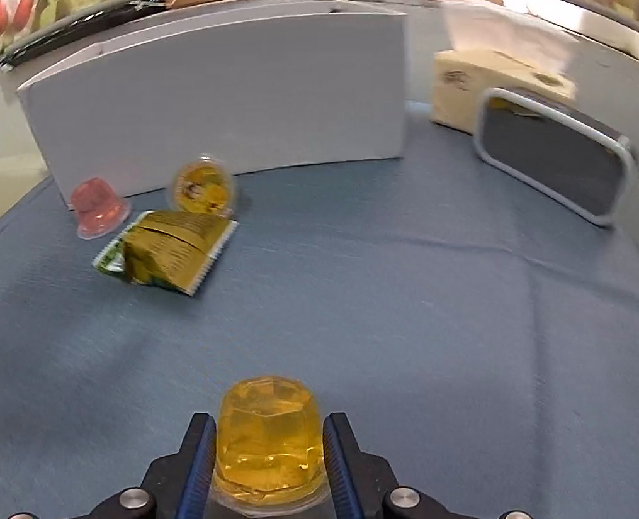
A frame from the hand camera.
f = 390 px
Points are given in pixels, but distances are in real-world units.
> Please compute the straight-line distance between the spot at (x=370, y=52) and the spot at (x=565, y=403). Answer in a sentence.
It's about 24.3 cm.
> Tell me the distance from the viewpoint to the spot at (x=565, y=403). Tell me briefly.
About 14.1 cm.
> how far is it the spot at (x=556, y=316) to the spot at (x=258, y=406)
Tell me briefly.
16.5 cm
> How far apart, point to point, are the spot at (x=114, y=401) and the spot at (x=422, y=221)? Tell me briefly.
roughly 20.2 cm
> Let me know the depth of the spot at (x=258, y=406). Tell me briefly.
Somewhere near 10.3 cm.
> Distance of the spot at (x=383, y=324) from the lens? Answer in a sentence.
That's 17.8 cm.
